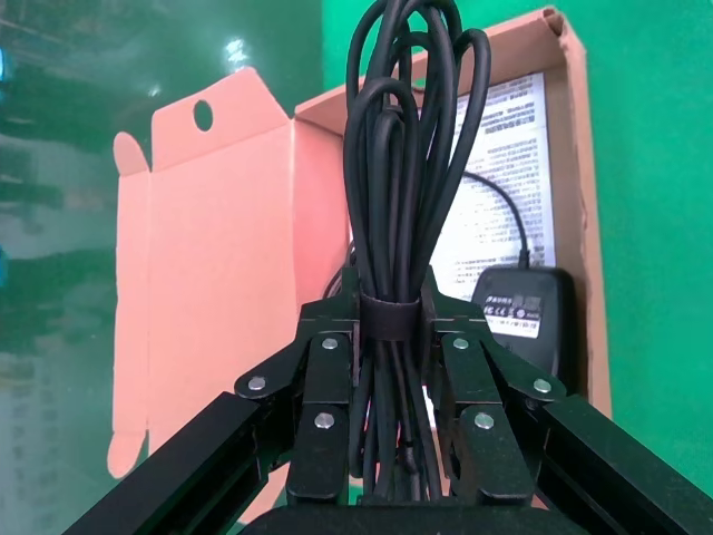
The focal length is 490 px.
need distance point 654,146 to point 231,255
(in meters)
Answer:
Straight line: 0.267 meters.
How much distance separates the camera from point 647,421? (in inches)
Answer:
It's about 8.8 inches away.
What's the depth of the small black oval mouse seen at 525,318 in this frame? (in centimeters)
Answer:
Maybe 23.7 centimeters.
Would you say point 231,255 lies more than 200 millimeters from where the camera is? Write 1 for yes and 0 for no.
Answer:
1
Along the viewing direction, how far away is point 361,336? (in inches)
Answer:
Roughly 5.9 inches from the viewpoint.
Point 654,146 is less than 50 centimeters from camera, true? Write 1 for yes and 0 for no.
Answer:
1
